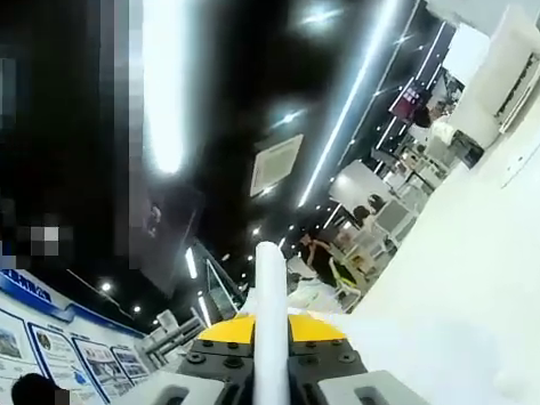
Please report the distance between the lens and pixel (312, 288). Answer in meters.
2.01 m
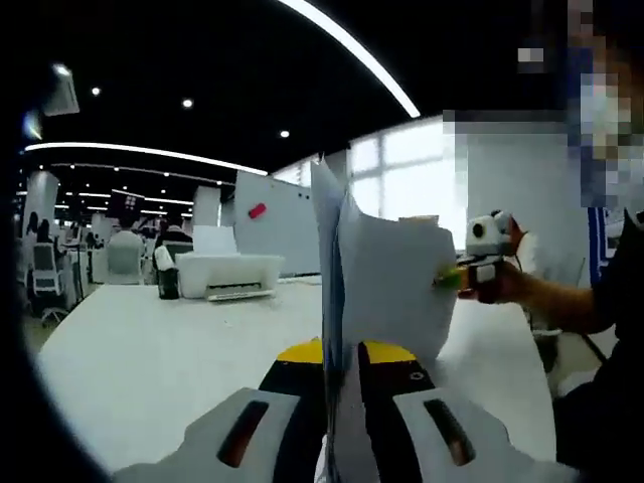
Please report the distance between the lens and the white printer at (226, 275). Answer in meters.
0.68 m
